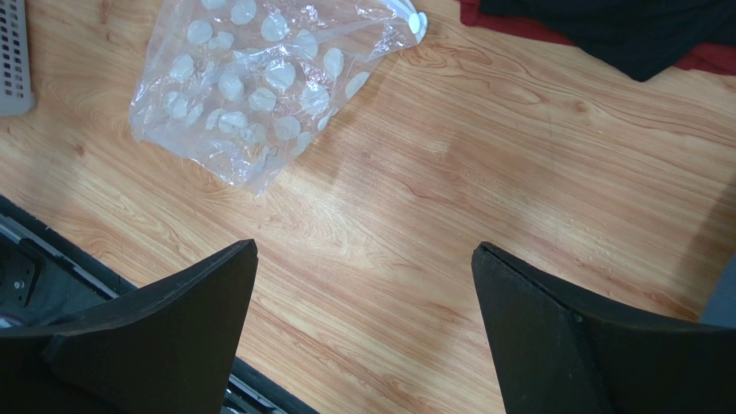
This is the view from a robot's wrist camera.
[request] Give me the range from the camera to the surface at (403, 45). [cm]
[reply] approximately 33.4 centimeters
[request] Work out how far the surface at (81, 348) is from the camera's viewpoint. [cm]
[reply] approximately 5.9 centimeters
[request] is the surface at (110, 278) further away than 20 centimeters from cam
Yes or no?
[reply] yes
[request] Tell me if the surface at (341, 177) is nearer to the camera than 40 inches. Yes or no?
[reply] yes
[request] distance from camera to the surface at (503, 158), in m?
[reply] approximately 0.316 meters
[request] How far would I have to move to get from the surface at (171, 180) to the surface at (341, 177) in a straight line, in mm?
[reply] approximately 207 millimeters
